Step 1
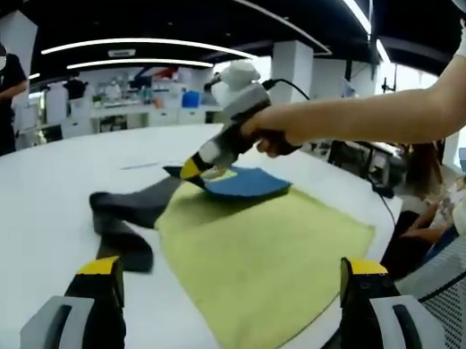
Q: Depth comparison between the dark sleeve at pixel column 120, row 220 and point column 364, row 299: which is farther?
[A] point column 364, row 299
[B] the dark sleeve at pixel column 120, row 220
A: [B] the dark sleeve at pixel column 120, row 220
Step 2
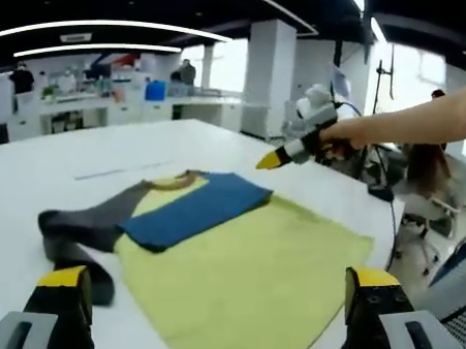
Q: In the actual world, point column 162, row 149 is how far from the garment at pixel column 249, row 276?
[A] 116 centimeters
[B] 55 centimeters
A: [B] 55 centimeters
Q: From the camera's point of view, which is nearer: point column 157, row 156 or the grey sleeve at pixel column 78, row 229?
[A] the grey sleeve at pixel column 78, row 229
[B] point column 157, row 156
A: [A] the grey sleeve at pixel column 78, row 229
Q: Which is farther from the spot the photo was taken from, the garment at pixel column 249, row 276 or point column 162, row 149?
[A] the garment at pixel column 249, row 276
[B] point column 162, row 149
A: [B] point column 162, row 149
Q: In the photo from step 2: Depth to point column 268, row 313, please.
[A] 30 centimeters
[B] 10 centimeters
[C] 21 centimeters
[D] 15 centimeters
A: [C] 21 centimeters
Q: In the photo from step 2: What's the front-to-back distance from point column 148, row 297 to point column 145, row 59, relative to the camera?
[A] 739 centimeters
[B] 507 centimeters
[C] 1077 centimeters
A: [B] 507 centimeters
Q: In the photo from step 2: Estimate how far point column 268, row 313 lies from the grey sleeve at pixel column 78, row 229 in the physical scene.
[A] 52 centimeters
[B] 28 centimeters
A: [B] 28 centimeters
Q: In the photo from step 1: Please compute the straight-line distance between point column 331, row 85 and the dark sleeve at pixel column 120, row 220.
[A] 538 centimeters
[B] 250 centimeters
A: [A] 538 centimeters
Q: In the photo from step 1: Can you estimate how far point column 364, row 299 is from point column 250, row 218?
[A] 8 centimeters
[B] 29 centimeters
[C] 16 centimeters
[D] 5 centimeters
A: [B] 29 centimeters
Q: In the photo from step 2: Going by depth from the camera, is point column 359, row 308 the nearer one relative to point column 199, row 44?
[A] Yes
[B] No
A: [A] Yes
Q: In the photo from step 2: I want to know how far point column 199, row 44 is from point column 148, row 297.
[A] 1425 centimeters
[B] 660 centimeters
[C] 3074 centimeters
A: [B] 660 centimeters
